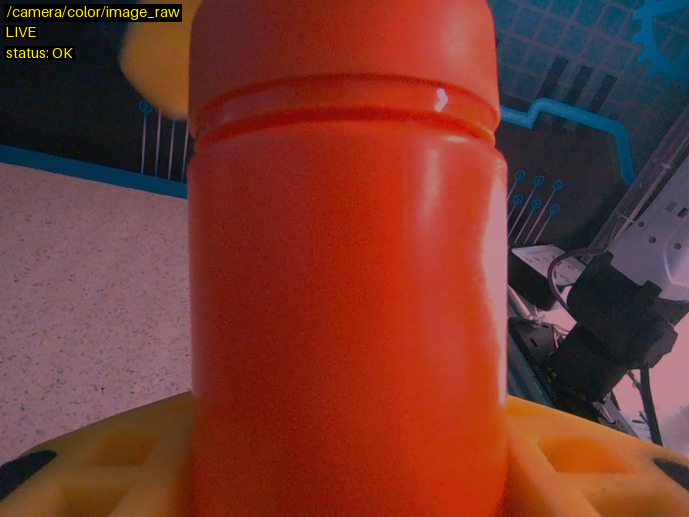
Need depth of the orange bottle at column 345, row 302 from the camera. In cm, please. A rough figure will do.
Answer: About 5 centimetres.
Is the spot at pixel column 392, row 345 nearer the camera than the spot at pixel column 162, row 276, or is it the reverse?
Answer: The spot at pixel column 392, row 345.
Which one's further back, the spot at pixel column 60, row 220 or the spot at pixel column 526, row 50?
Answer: The spot at pixel column 526, row 50.
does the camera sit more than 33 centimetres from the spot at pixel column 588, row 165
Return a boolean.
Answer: True
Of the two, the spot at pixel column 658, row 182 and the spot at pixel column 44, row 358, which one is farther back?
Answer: The spot at pixel column 658, row 182.
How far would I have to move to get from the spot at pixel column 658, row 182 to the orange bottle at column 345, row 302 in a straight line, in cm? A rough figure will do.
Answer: About 79 centimetres.
